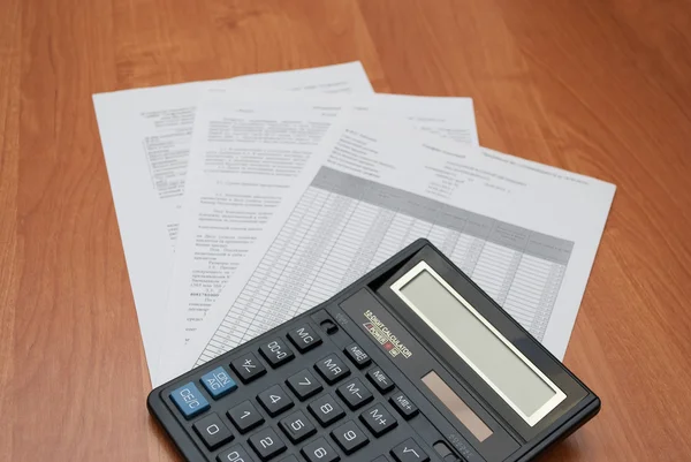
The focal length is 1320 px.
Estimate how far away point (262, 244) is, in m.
0.90
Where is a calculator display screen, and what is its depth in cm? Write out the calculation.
Pixel: (479, 345)
Edge pixels: (405, 275), (551, 409)
Apparent size = sqrt((551 - 405)^2 + (409 - 275)^2) = 198 px
Real size: about 12.5 cm
Distance = focal length * real size / apparent size = 1320 * 12.5 / 198 = 83.3 cm
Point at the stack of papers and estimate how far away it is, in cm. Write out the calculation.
Pixel: (324, 205)
Edge pixels: (112, 191), (605, 219)
Apparent size = sqrt((605 - 112)^2 + (219 - 191)^2) = 494 px
Real size: about 34.9 cm
Distance = focal length * real size / apparent size = 1320 * 34.9 / 494 = 93.3 cm
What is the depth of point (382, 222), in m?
0.92
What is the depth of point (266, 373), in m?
0.81
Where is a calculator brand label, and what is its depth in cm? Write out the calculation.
Pixel: (385, 336)
Edge pixels: (364, 313), (408, 357)
Apparent size = sqrt((408 - 364)^2 + (357 - 313)^2) = 62 px
Real size: about 3.9 cm
Distance = focal length * real size / apparent size = 1320 * 3.9 / 62 = 83.0 cm
